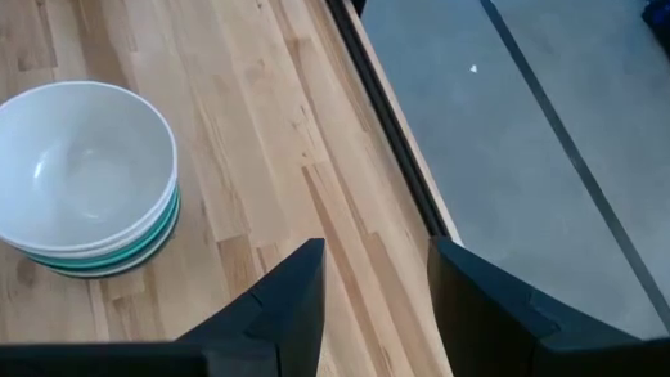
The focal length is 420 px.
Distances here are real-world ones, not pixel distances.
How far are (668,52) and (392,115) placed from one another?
2.61 m

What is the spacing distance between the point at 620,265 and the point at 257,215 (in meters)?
1.74

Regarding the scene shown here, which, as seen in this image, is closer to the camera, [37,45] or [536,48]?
[37,45]

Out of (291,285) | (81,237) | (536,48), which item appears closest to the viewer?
(291,285)

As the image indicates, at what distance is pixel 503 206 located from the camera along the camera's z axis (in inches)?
66.14

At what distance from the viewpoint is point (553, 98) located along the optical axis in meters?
2.00

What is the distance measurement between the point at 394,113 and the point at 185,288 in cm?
38.2

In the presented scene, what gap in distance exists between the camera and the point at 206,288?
0.50 m

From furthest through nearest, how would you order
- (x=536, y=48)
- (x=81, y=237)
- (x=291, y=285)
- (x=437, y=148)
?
(x=536, y=48) > (x=437, y=148) > (x=81, y=237) > (x=291, y=285)

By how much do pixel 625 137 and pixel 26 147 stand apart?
7.732 feet

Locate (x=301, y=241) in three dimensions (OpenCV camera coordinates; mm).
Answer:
(-43, 68, 547)

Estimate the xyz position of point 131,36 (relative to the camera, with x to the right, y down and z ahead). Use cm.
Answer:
(-29.1, -21.7, 60.0)

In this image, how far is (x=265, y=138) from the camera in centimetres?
58.9

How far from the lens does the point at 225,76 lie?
0.61m

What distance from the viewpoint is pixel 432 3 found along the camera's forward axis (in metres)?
2.07

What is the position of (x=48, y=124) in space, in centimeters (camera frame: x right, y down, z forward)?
(-25.1, -5.6, 36.8)

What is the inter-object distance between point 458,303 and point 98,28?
669 millimetres

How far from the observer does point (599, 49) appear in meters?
2.23

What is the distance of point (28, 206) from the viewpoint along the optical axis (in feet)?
1.12

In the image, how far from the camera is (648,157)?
198.5 cm

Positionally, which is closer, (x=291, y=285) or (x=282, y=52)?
(x=291, y=285)

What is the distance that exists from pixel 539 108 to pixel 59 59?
6.342 feet

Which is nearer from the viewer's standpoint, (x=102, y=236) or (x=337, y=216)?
(x=102, y=236)
